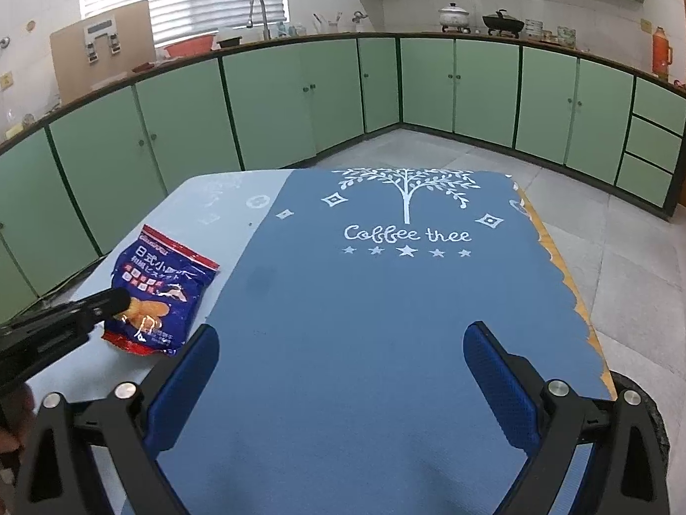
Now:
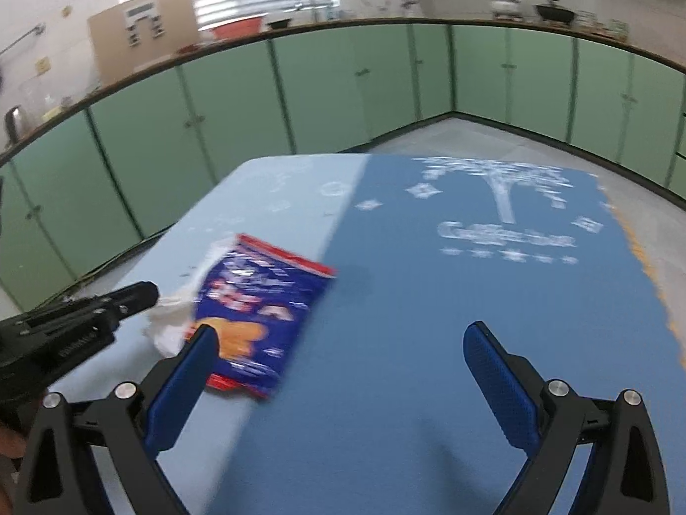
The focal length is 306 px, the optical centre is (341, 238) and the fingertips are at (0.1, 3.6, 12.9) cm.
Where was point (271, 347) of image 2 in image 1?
[175, 322]
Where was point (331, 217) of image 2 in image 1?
[254, 227]
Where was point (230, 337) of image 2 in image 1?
[142, 314]
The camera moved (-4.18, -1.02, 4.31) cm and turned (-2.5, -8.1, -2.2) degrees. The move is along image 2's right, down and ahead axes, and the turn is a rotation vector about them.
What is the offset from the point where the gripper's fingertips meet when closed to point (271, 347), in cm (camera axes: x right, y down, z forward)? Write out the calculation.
Match in image 1: (175, 322)
Lens distortion: too large to triangulate
Depth ≈ 18.3 cm
Right of the camera ≈ -4.5 cm
Down from the camera ≈ 7.0 cm
Offset = (right, down, depth) − fingertips = (-4.5, 7.0, 18.3) − (0.1, 3.6, 12.9) = (-4.6, 3.4, 5.4) cm
If I closed now, would that point be between the fingertips? no
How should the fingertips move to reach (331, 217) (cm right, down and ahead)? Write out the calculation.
Match in image 1: (254, 227)
Lens distortion: too large to triangulate
Depth ≈ 30.9 cm
Right of the camera = (x − centre x) × depth / focal length = (331 − 341) × 30.9 / 306 = -1.0 cm
Down from the camera = (y − centre y) × depth / focal length = (217 − 238) × 30.9 / 306 = -2.1 cm
Offset = (right, down, depth) − fingertips = (-1.0, -2.1, 30.9) − (0.1, 3.6, 12.9) = (-1.1, -5.7, 18.0) cm
If I closed now, would that point be between the fingertips? no
